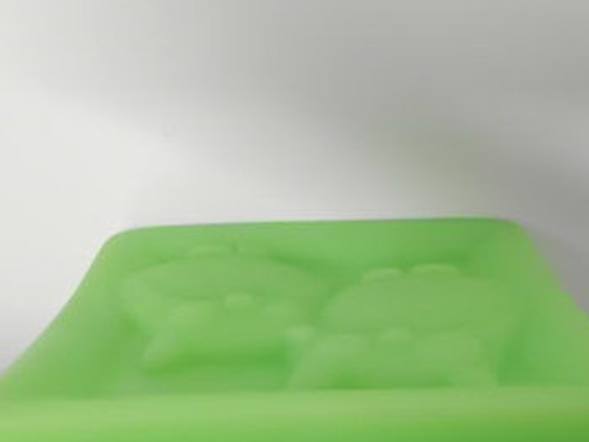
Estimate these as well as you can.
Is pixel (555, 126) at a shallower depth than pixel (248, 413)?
nope
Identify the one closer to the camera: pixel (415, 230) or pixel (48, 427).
That would be pixel (48, 427).
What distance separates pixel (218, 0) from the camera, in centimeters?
That's 10.3 cm.
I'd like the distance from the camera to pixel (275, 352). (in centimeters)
I'd estimate 8.4 cm.
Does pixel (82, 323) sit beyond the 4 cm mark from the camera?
yep
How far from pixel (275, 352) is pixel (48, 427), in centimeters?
Around 2.2 cm.
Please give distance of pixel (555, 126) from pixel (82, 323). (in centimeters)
Straight line: 6.0 cm.
